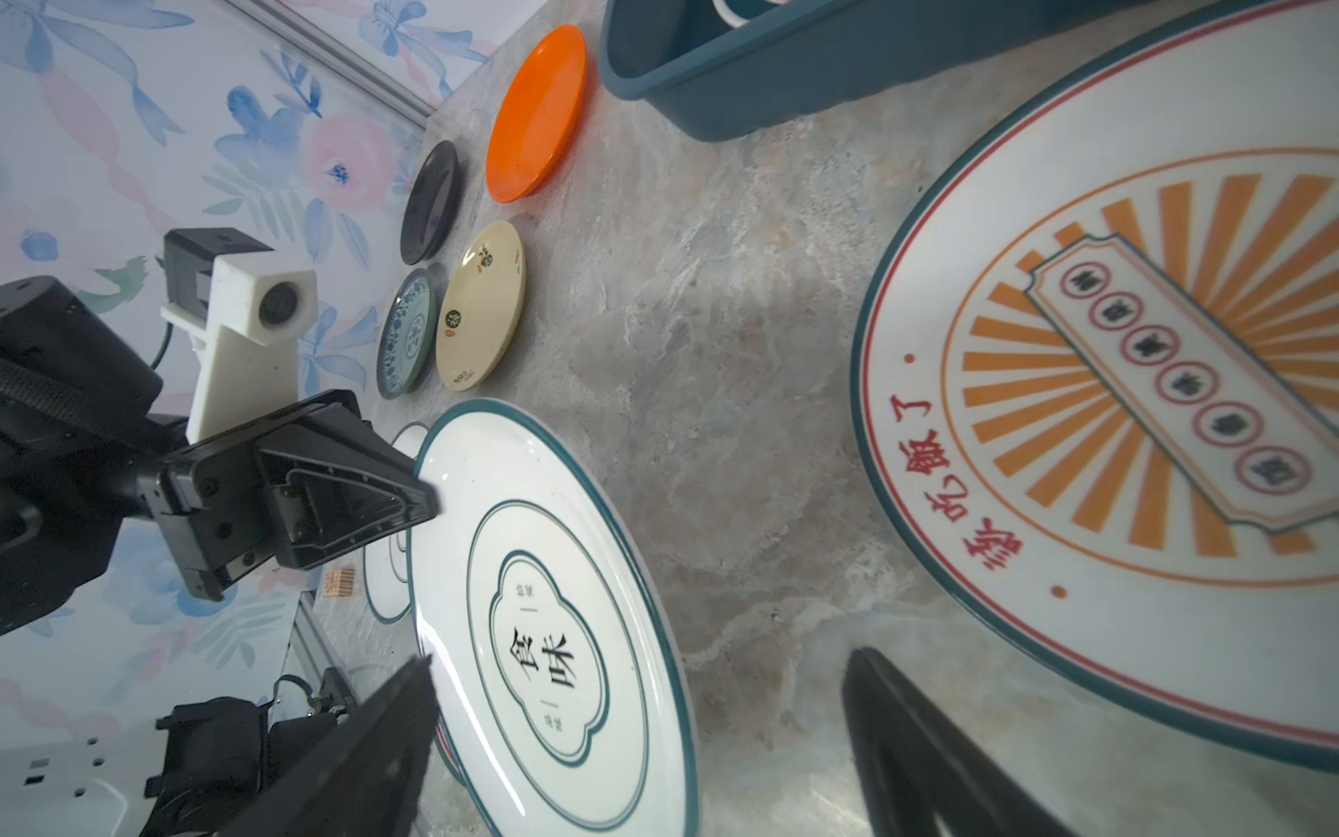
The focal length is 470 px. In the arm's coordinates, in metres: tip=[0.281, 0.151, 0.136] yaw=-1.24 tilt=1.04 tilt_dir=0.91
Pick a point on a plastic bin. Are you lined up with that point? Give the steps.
Plastic bin: at (816, 54)
Where the gripper would land if lowered vertically: (848, 640)
Gap right in the picture ≈ 0.039 m (measured parallel to the ground, though from here the point appears left of the landing spot)
Gap up in the picture ≈ 0.203 m
Picture right, in the arm's axes = (cos(yaw), sin(yaw)) = (cos(-1.24), sin(-1.24)) = (0.325, -0.946)
Picture up, in the arm's axes = (-sin(yaw), cos(yaw)) = (0.946, 0.325)
Move = gap right · picture right + gap up · picture up = 0.039 · (0.325, -0.946) + 0.203 · (0.946, 0.325) = (0.205, 0.029) m
New position = tip + move = (0.281, 0.151) + (0.205, 0.029) = (0.486, 0.180) m
Distance to move = √(0.205² + 0.029²) = 0.207 m
Lined up (within 0.02 m)? 0.207 ≥ 0.02, so no
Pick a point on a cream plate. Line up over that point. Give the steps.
Cream plate: at (1095, 393)
Where the gripper would land if lowered vertically: (848, 640)
Gap right in the picture ≈ 0.087 m
Gap up in the picture ≈ 0.069 m
Picture right, in the arm's axes = (cos(yaw), sin(yaw)) = (cos(-1.24), sin(-1.24)) = (0.325, -0.946)
Picture up, in the arm's axes = (-sin(yaw), cos(yaw)) = (0.946, 0.325)
Move = gap right · picture right + gap up · picture up = 0.087 · (0.325, -0.946) + 0.069 · (0.946, 0.325) = (0.094, -0.060) m
New position = tip + move = (0.281, 0.151) + (0.094, -0.060) = (0.375, 0.091) m
Distance to move = √(0.094² + (-0.060)²) = 0.112 m
Lined up to begin with (within 0.02 m)? 0.112 ≥ 0.02, so no
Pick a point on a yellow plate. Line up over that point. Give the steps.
Yellow plate: at (485, 291)
Where the gripper would land if lowered vertically: (848, 640)
Gap right in the picture ≈ -0.302 m
Gap up in the picture ≈ 0.280 m
Picture right, in the arm's axes = (cos(yaw), sin(yaw)) = (cos(-1.24), sin(-1.24)) = (0.325, -0.946)
Picture up, in the arm's axes = (-sin(yaw), cos(yaw)) = (0.946, 0.325)
Move = gap right · picture right + gap up · picture up = -0.302 · (0.325, -0.946) + 0.280 · (0.946, 0.325) = (0.167, 0.377) m
New position = tip + move = (0.281, 0.151) + (0.167, 0.377) = (0.448, 0.528) m
Distance to move = √(0.167² + 0.377²) = 0.412 m
Lined up to begin with (within 0.02 m)? 0.412 ≥ 0.02, so no
